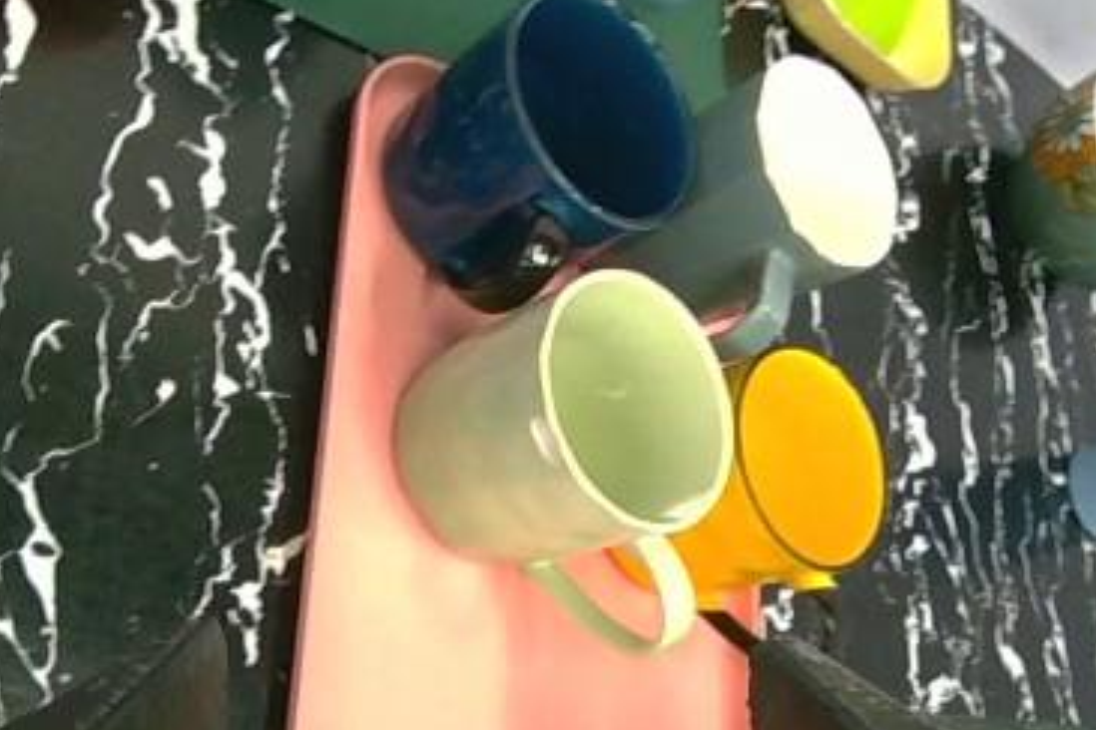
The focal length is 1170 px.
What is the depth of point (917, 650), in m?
0.610
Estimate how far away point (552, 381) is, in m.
0.407
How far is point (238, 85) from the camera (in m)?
0.412
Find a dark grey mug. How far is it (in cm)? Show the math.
Pixel: (789, 213)
Edge pixels: (698, 154), (857, 272)
Span in pixels = sqrt((857 - 698)^2 + (272 - 154)^2) = 198 px
Physical span ≈ 7.2 cm
Distance = focal length * physical span / span in pixels = 1170 * 7.2 / 198 = 42.5 cm
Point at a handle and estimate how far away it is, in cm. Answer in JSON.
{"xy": [657, 551], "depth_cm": 38.4}
